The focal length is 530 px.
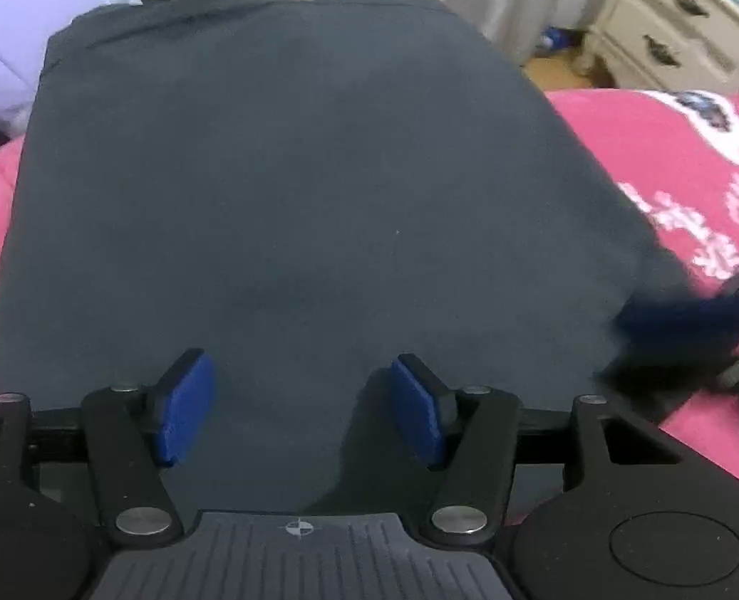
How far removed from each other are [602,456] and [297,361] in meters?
0.087

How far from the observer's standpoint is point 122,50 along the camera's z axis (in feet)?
0.580

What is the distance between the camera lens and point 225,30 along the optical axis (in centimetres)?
18.5

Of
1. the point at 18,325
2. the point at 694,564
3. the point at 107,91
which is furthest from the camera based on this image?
the point at 107,91

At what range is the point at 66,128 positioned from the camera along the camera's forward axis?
0.518 ft

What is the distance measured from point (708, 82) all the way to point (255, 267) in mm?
1686

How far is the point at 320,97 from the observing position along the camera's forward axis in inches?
6.96

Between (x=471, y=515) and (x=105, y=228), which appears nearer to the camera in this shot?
(x=471, y=515)

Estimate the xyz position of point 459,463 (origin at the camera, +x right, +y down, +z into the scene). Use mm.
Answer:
(14, 25, 80)

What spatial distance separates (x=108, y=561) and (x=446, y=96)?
0.604 ft

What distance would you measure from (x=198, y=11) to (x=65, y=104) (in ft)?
0.222

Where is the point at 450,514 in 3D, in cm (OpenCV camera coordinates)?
(1.1, 2.9, 6.7)

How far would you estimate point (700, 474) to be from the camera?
68mm

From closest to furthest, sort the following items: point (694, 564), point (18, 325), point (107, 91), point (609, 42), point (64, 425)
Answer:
point (694, 564)
point (64, 425)
point (18, 325)
point (107, 91)
point (609, 42)

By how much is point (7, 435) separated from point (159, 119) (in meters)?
0.127

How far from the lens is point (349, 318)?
151 millimetres

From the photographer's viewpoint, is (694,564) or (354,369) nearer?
(694,564)

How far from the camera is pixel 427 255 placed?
0.541 feet

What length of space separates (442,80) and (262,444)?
146 millimetres

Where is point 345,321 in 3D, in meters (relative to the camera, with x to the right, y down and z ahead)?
(-0.007, 0.006, 0.151)

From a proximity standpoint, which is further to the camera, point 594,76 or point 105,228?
point 594,76

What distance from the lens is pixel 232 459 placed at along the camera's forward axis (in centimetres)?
13.1

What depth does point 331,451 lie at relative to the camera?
136 mm
